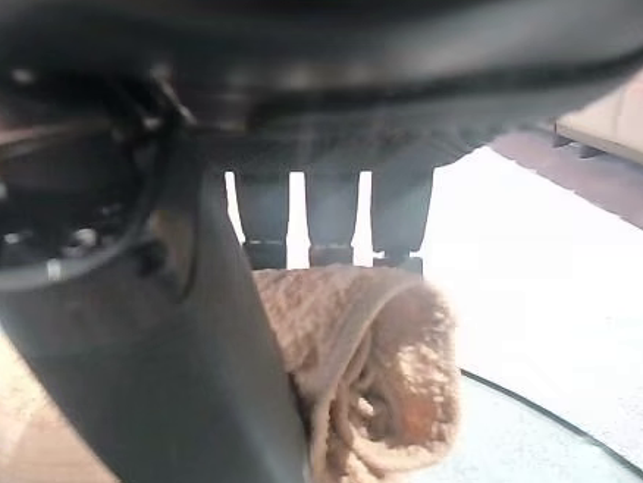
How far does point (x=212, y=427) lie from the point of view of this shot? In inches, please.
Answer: Around 2.3 in.
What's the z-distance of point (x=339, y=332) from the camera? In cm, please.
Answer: Around 8.0 cm.
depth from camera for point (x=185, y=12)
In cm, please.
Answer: Around 4.6 cm.
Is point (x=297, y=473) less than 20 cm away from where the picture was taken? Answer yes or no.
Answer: Yes.
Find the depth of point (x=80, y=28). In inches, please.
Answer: Around 1.8 in.
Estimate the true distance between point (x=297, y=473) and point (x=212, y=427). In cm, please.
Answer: Around 2.3 cm.
